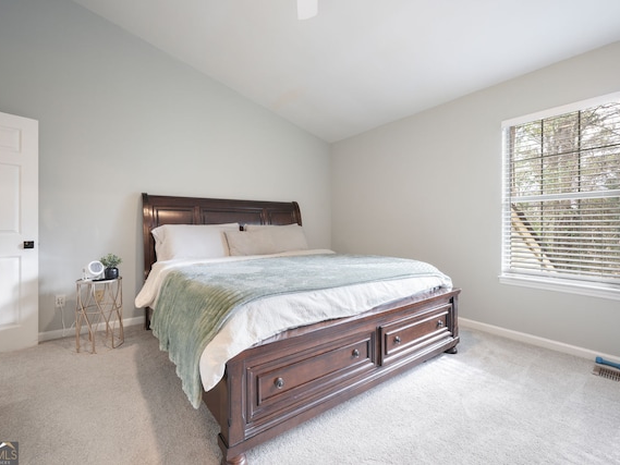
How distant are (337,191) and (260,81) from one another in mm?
2030

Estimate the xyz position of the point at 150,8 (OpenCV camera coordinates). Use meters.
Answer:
(-1.54, -2.17, 2.66)

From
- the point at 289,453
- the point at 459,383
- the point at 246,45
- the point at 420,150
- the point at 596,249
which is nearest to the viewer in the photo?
the point at 289,453

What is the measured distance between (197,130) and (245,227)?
4.44 ft

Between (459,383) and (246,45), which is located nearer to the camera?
(459,383)

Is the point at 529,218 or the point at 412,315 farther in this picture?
the point at 529,218

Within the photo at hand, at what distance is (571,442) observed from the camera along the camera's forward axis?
1473mm

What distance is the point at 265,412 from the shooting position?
1.36m

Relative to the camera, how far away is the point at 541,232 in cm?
275

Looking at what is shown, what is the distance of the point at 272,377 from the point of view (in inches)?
55.1

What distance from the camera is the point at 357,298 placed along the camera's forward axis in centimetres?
176

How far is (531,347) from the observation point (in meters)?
2.61

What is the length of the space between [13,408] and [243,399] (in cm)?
152

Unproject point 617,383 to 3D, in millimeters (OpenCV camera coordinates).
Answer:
(2094, 1037, 2034)

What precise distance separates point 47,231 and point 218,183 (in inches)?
71.0

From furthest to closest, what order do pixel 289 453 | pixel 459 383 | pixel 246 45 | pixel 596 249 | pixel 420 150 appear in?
1. pixel 420 150
2. pixel 246 45
3. pixel 596 249
4. pixel 459 383
5. pixel 289 453

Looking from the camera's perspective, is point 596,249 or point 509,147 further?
point 509,147

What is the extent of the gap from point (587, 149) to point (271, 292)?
2.91 m

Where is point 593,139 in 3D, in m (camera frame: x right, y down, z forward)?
(2.34, -0.77, 2.45)

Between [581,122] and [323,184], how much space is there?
3079mm

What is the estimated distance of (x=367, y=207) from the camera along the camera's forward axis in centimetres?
420

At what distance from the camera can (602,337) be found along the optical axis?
2.36 m

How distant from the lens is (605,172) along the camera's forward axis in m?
2.39
